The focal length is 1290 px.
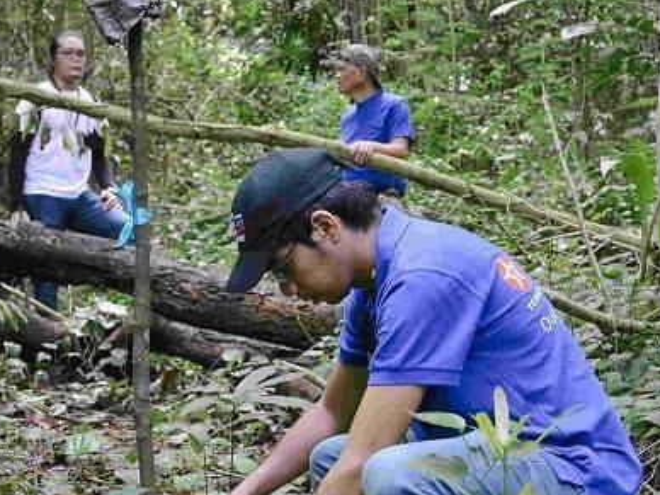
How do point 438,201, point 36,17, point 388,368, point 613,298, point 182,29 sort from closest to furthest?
point 388,368
point 613,298
point 438,201
point 36,17
point 182,29

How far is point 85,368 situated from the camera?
6.73 metres

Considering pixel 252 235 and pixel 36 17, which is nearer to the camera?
pixel 252 235

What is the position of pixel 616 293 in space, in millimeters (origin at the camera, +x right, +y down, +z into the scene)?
(1166, 190, 5320)

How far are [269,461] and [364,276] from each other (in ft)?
2.10

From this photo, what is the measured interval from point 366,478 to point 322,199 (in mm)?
674

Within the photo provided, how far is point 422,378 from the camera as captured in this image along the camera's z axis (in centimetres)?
289

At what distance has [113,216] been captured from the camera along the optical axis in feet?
24.3

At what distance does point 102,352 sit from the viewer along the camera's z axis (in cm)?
684

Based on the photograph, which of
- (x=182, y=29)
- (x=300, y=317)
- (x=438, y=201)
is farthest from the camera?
(x=182, y=29)

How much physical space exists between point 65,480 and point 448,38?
9.13 m

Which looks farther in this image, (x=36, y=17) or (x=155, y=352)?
(x=36, y=17)

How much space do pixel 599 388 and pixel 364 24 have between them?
10.2 m

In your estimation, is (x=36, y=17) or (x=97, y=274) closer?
(x=97, y=274)

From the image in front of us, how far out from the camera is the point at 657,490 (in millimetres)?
3755

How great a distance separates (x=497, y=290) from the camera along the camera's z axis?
10.0 feet

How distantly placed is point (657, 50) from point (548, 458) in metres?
4.96

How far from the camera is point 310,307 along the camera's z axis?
641 cm

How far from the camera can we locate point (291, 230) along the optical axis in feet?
10.1

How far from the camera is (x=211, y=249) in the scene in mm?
9105

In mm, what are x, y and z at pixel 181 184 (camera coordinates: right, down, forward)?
(-1302, -549, 11255)

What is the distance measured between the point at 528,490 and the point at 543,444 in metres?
1.14

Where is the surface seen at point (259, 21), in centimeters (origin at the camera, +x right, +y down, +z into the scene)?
(-83, -262, 1510)
